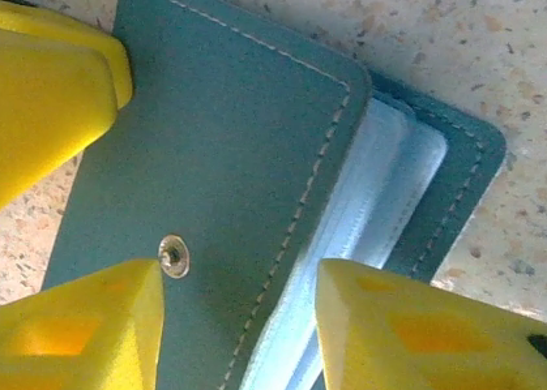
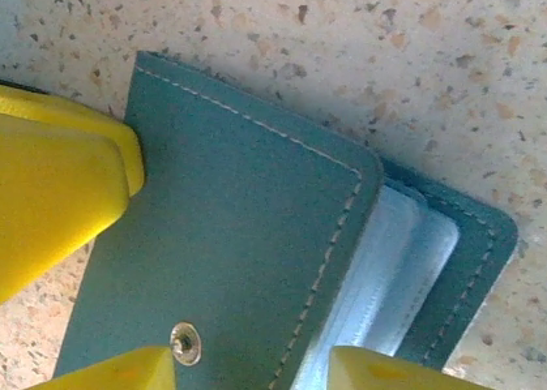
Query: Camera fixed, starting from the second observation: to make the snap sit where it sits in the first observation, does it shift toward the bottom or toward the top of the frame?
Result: Toward the top.
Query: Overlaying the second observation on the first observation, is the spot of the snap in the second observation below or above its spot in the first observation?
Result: Below.
